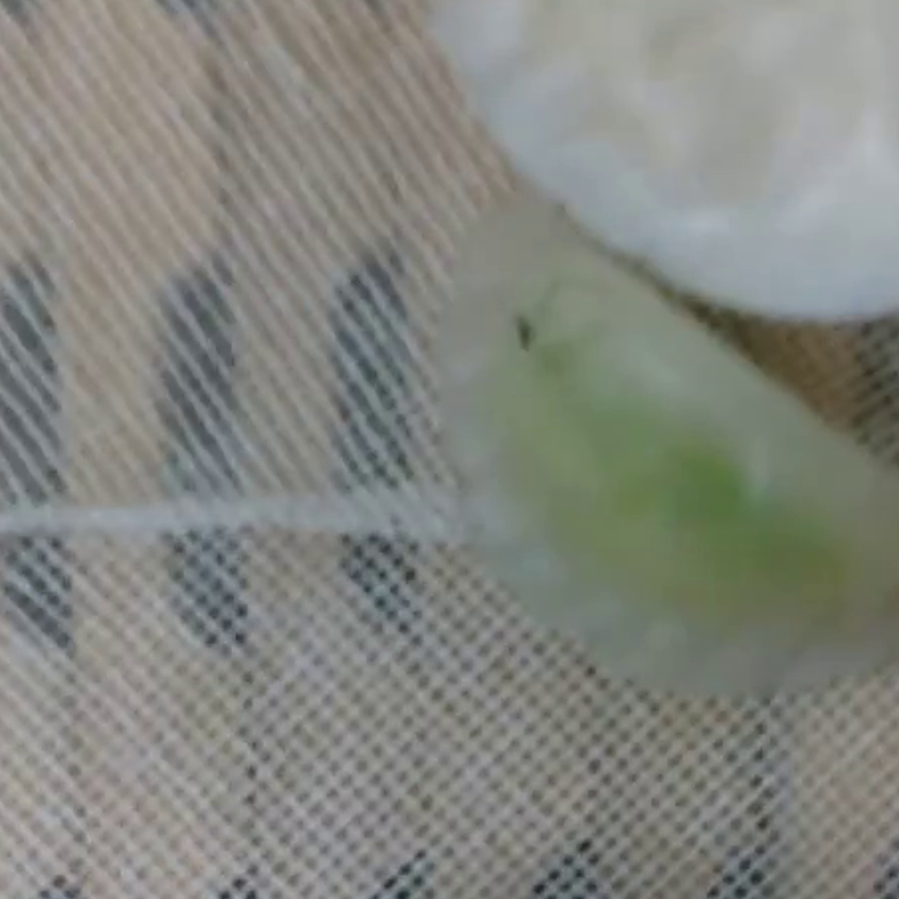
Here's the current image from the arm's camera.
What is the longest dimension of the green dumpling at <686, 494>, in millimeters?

I'd say 41 mm.

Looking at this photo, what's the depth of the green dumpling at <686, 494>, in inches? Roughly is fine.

It's 5 in away.

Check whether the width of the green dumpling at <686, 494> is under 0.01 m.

no

